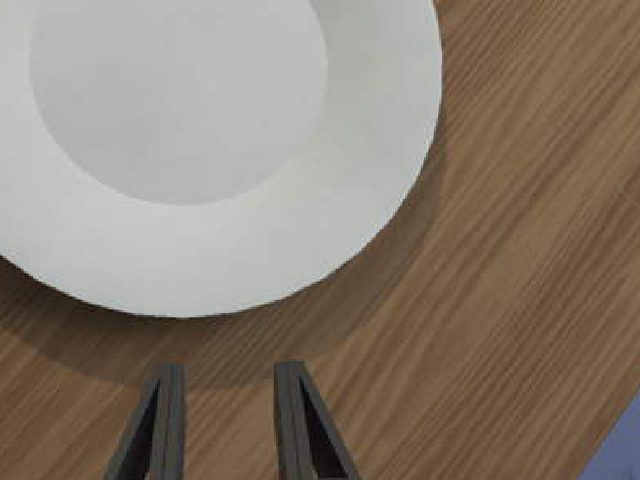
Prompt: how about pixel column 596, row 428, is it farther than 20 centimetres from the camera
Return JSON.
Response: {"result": true}

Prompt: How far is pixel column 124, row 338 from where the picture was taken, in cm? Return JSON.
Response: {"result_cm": 34.9}

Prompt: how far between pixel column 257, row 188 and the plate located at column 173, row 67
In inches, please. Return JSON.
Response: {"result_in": 2.7}

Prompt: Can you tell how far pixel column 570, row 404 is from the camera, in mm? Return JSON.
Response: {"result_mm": 383}

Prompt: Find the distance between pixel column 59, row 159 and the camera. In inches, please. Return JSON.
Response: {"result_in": 13.8}

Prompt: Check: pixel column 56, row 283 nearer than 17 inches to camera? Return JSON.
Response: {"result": true}

